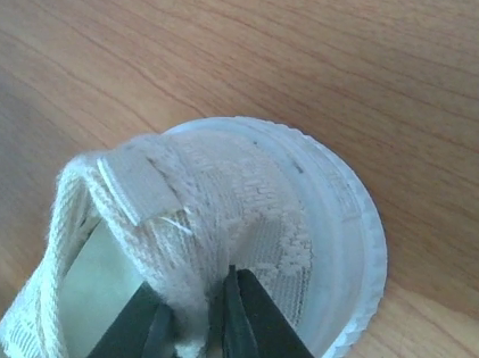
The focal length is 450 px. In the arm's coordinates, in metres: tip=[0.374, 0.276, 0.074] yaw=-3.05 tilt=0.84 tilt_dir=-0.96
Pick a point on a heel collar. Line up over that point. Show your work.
Heel collar: at (172, 249)
Spot straight below the gripper: (291, 277)
Offset right in the picture ~ 0.006 m, after correcting for the viewing angle (in raw pixels, the point is left of the landing spot)
Offset up in the picture ~ 0.009 m
Picture right, in the arm's axes = (cos(yaw), sin(yaw)) = (cos(-3.05), sin(-3.05)) = (-0.996, -0.091)
Picture up, in the arm's axes = (-sin(yaw), cos(yaw)) = (0.091, -0.996)
Move = offset right * picture right + offset up * picture up = 0.006 * (-0.996, -0.091) + 0.009 * (0.091, -0.996) = (-0.005, -0.010) m
Target = tip + move = (0.374, 0.276) + (-0.005, -0.010) = (0.369, 0.266) m
Distance to move = sqrt((-0.005)**2 + (-0.010)**2) = 0.011 m
Lined up already (within 0.02 m)? 0.011 < 0.02, so yes
